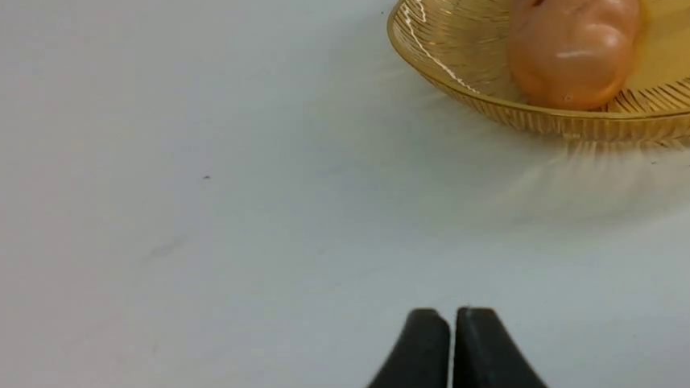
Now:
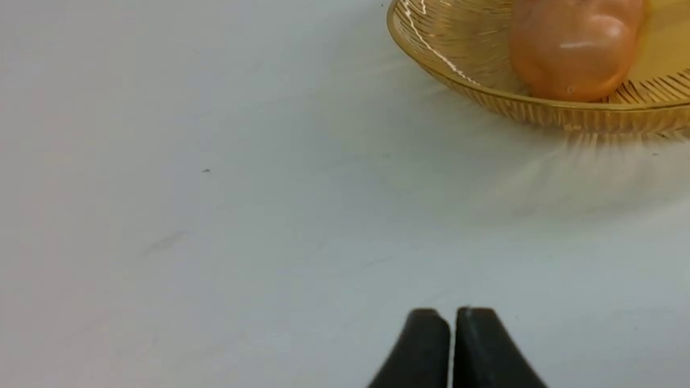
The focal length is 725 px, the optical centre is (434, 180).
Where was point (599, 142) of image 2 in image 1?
[598, 151]
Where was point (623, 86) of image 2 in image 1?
[622, 95]
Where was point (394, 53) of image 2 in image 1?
[393, 61]
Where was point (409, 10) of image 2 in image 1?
[409, 18]
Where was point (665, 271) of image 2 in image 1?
[663, 280]
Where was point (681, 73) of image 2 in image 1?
[680, 82]
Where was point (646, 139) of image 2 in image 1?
[645, 148]
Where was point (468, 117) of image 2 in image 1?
[467, 125]
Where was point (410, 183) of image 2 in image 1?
[409, 190]
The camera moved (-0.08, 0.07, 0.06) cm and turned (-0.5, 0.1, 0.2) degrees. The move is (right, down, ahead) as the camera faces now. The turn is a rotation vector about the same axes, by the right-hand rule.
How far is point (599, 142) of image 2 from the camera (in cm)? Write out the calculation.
Same point in image 1: (598, 151)
Lens distortion: small
Without the rotation = (598, 151) rotated by (0.5, -0.1, -0.2) degrees = (597, 144)
Shift in x = 597 − 599 = -2 px, too small to triangulate
Estimated depth ≈ 33.9 cm
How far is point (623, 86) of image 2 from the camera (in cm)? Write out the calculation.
Same point in image 1: (622, 95)
Lens distortion: small
Without the rotation = (622, 95) rotated by (0.5, -0.1, -0.2) degrees = (621, 88)
Shift in x = 621 − 623 = -2 px, too small to triangulate
Estimated depth ≈ 35.5 cm
